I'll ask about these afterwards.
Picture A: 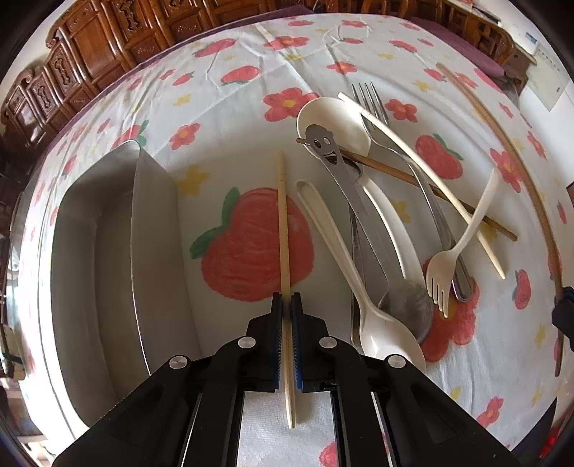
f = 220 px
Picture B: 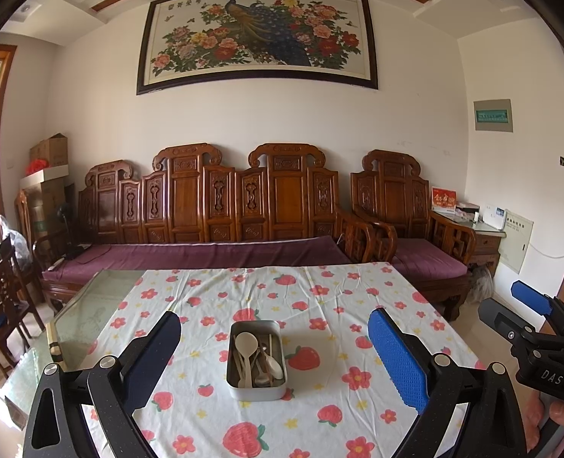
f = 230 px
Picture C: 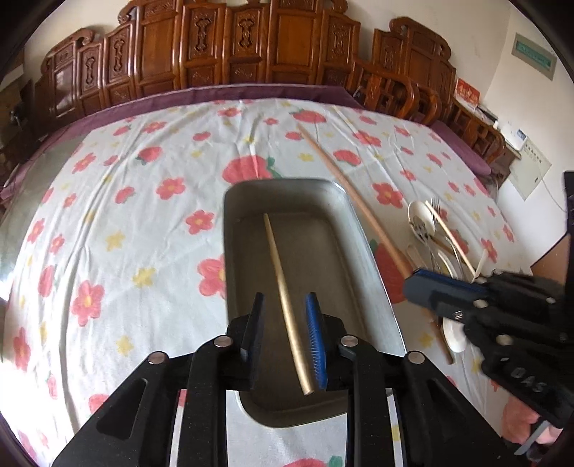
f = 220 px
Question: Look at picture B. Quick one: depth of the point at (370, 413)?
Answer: around 0.333 metres

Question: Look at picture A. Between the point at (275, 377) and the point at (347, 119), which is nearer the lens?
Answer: the point at (275, 377)

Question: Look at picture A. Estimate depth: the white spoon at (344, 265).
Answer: around 0.125 metres

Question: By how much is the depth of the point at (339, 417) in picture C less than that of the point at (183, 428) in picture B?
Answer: 0.146 metres

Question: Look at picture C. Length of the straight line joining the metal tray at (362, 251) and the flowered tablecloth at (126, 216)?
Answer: around 0.285 metres

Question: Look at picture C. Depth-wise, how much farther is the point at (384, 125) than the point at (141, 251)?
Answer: around 0.269 metres

